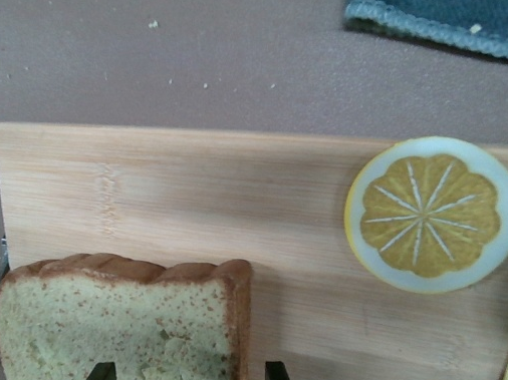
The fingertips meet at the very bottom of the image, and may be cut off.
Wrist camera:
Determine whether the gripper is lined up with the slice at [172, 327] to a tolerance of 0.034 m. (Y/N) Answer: Y
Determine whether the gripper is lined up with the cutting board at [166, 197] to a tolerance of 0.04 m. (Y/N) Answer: N
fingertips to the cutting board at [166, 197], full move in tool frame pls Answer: 0.012 m left, 0.075 m up, 0.024 m forward
